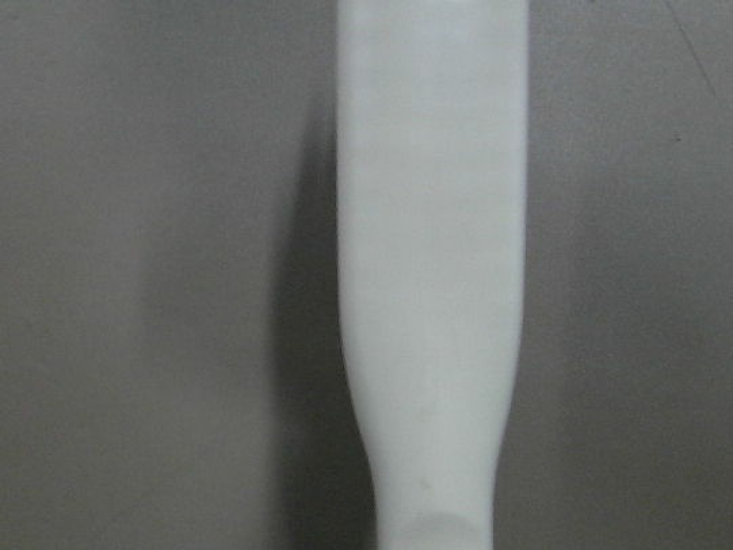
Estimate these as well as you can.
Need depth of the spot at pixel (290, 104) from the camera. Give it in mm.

Somewhere near 249 mm.

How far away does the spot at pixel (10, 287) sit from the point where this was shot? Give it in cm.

I'd estimate 25.4 cm.

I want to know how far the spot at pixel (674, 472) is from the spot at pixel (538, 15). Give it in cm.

~18.2 cm

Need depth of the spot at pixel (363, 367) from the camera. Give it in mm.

Looks like 130 mm.

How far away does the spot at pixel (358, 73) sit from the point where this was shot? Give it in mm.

It's roughly 130 mm from the lens.

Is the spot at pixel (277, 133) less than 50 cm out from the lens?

Yes.

